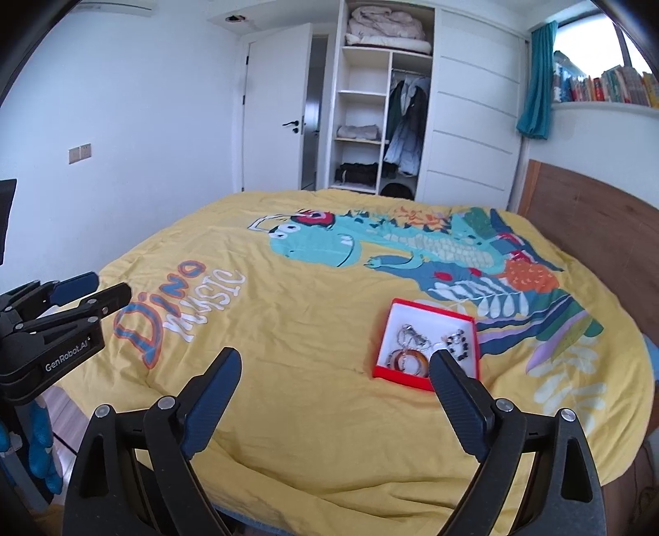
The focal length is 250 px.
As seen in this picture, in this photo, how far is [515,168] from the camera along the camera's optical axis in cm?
139.3

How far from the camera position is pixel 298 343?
49.1cm

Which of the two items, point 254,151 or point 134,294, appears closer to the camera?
point 134,294

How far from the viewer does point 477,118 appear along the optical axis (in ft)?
4.196

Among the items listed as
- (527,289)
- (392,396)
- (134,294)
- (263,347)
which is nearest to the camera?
(392,396)

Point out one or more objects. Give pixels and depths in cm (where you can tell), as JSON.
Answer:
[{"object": "shallow red box", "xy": [402, 375], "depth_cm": 41.2}, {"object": "yellow bedspread", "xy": [309, 351], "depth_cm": 47.5}, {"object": "wooden headboard", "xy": [588, 215]}, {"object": "open wardrobe", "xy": [383, 111]}]

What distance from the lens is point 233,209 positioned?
116.7 centimetres

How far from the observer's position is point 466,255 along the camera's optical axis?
0.879 meters

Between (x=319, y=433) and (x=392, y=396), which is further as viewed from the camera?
(x=392, y=396)

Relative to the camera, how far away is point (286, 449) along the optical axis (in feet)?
0.996

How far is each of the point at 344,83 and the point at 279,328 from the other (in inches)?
76.02

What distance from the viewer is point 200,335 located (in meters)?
0.464

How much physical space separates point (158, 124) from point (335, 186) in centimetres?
149.0

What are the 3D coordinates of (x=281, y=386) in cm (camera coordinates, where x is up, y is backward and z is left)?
(-17.8, -40.1, 9.1)

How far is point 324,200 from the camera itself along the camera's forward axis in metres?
1.285

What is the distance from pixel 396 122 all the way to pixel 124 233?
2.073m

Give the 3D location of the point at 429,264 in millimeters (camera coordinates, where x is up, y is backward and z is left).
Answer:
(56, -793, -309)

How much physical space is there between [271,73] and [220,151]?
918 millimetres
